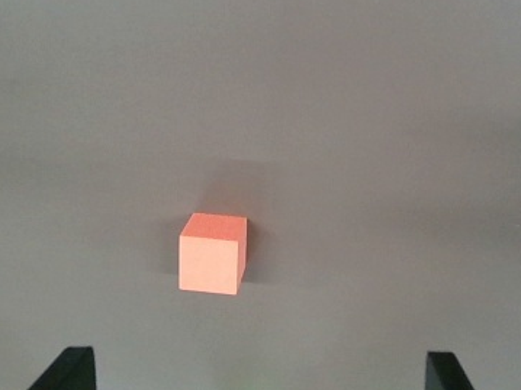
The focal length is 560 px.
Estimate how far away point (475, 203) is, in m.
0.595
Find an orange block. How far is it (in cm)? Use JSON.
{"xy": [214, 241], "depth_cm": 56.3}
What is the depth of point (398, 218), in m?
0.606
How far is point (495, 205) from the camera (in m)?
0.595
